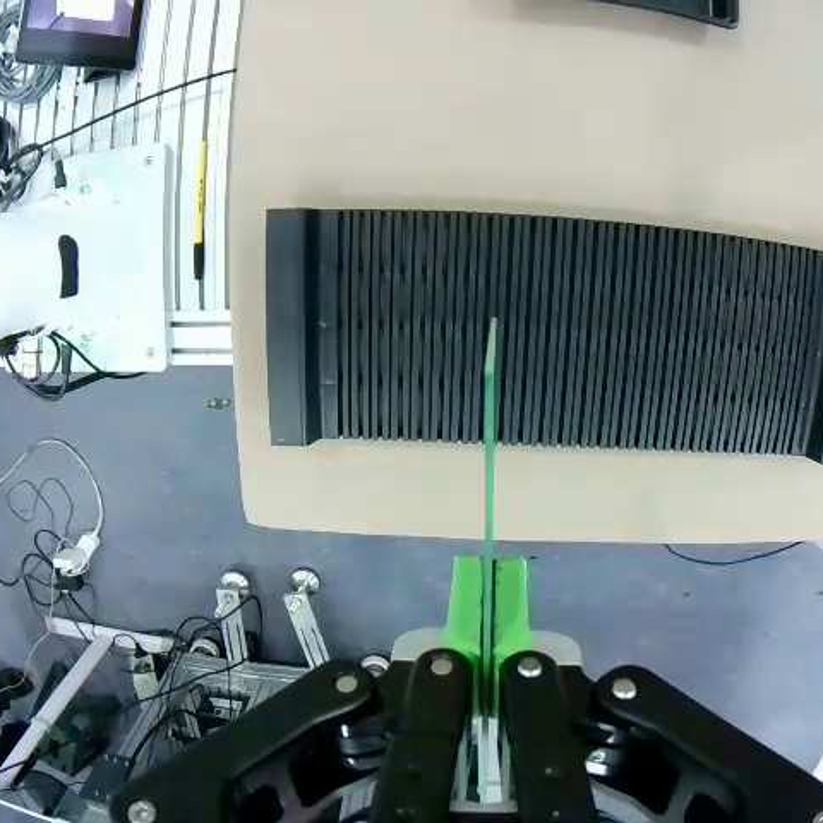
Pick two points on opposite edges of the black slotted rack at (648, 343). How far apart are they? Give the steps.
Actual span ≈ 17.8 cm
Edge pixels: (564, 446), (572, 218)
Span in pixels = √((572 − 564)² + (446 − 218)²) = 228 px
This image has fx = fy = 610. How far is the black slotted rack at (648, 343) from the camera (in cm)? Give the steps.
Depth = focal length × actual span ÷ span in pixels = 610 × 17.8 ÷ 228 = 47.6 cm
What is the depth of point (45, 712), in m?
1.21
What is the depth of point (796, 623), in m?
1.62
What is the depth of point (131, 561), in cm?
153.4
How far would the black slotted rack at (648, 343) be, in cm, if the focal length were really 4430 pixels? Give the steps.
Depth = focal length × actual span ÷ span in pixels = 4430 × 17.8 ÷ 228 = 345.9 cm
